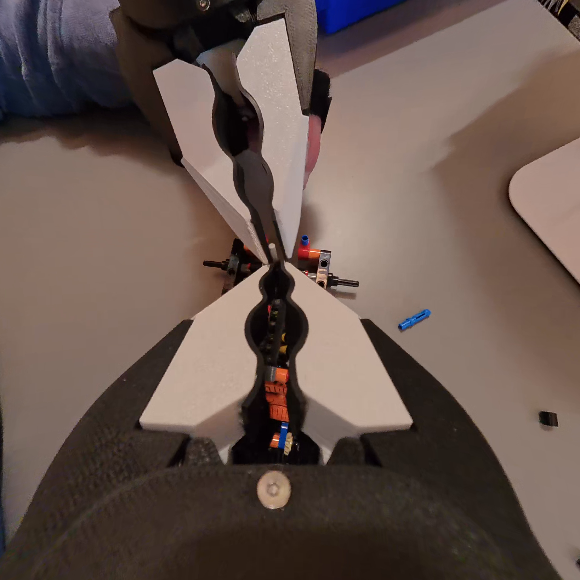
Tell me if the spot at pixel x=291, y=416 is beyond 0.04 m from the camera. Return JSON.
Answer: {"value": true}
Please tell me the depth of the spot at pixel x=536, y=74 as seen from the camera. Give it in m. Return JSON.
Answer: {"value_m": 0.261}
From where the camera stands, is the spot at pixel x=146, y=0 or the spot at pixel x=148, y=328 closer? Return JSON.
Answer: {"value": "spot at pixel x=146, y=0"}
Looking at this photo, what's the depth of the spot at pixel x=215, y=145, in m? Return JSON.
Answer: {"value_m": 0.132}
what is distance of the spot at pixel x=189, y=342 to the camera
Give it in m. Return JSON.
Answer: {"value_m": 0.084}
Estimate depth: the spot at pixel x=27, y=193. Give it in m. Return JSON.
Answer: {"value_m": 0.270}
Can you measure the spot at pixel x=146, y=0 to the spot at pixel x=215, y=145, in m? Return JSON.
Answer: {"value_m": 0.066}
